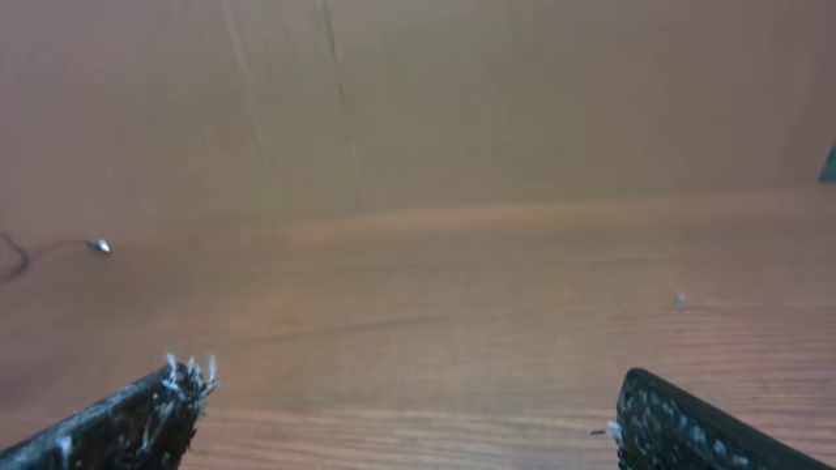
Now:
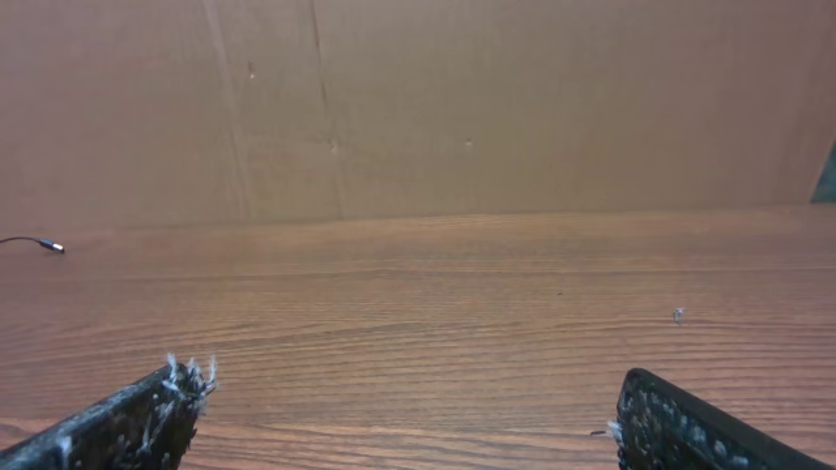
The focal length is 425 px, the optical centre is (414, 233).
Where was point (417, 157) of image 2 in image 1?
[432, 152]
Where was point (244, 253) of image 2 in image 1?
[275, 250]
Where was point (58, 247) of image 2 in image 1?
[105, 248]
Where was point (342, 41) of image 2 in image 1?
[357, 45]
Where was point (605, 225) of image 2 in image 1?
[614, 212]
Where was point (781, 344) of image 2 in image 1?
[773, 328]
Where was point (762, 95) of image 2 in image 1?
[769, 81]
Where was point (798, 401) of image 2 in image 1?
[783, 381]
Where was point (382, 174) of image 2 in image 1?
[399, 169]
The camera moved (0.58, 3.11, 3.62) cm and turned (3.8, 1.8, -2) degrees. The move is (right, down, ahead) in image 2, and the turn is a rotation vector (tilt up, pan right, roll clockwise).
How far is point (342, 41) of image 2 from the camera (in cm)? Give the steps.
Match in image 1: (357, 45)
Lens distortion: small
Without the rotation = (357, 45) rotated by (-3.8, -1.8, 2) degrees = (351, 75)
Disparity in y = 75 - 41 = 34 px
Pixels from centre = 75 - 233 = -158 px
Depth = (focal length · move down - pixels from centre · move ahead) / disparity = (425 · 3.11 - (-158) · 3.62) / 34 = (1321.75 - (-571.96)) / 34 = 1893.71 / 34 = 55.7 cm
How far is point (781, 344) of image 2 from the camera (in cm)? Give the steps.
Match in image 1: (773, 328)
Lens distortion: small
Without the rotation = (773, 328) rotated by (-3.8, -1.8, 2) degrees = (753, 367)
Disparity in x = 753 - 781 = -28 px
Pixels from centre = 753 - 414 = 339 px
Depth = (focal length · move right - pixels from centre · move ahead) / disparity = (425 · 0.58 - 339 · 3.62) / (-28) = (246.5 - 1227.18) / (-28) = -980.68 / (-28) = 35.0 cm
